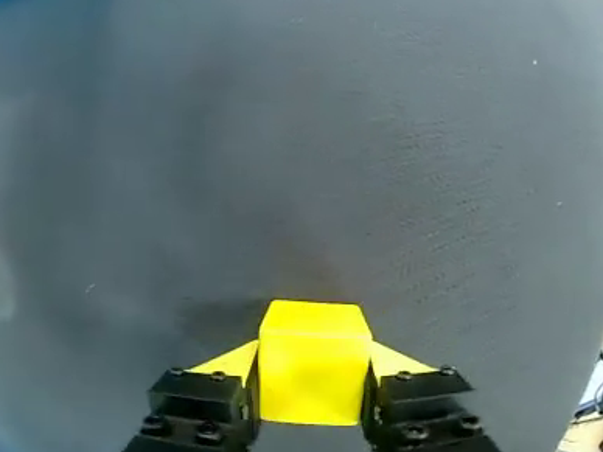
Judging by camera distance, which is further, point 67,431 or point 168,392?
point 67,431

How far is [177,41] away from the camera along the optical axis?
0.111 m

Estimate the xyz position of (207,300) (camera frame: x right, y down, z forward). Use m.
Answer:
(-0.034, 0.027, 0.113)

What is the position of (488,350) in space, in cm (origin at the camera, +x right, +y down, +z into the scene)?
(7.4, 5.0, 10.9)

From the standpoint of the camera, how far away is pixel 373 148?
10.9 centimetres

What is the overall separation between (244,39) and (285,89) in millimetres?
28

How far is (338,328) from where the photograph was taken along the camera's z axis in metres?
0.086

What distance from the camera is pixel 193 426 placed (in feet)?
0.217

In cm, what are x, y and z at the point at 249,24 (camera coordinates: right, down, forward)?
(-2.1, -7.9, 10.9)

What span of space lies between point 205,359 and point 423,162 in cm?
10.8

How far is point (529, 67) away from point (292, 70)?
10.2 centimetres

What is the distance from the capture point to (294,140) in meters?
0.110

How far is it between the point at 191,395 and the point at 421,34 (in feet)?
0.468

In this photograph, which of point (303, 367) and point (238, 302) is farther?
point (238, 302)

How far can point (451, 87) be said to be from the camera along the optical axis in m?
0.106

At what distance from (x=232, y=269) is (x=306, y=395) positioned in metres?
0.050

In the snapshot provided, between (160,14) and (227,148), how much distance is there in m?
0.073

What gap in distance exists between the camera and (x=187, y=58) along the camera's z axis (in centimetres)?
11.1

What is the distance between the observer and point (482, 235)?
0.353 ft

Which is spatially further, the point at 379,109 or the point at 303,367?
the point at 379,109

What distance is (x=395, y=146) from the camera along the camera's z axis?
0.108m
